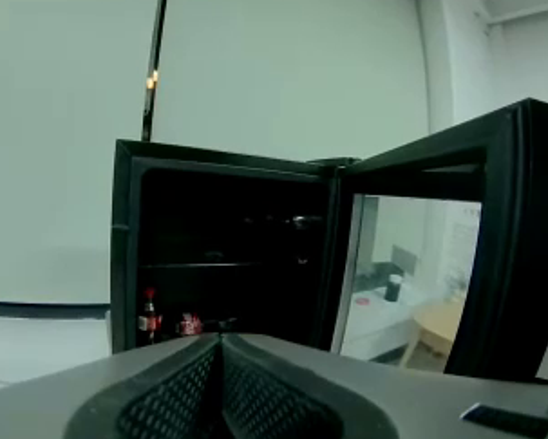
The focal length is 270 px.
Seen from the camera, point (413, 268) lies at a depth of 166.7 cm.
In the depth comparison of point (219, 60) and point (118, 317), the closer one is point (118, 317).
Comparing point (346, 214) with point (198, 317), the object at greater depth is point (198, 317).
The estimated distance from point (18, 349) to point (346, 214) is 107.9 cm.
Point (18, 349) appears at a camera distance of 62.9 cm.
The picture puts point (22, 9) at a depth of 54.2 cm.
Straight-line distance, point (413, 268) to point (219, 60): 158.4 cm.
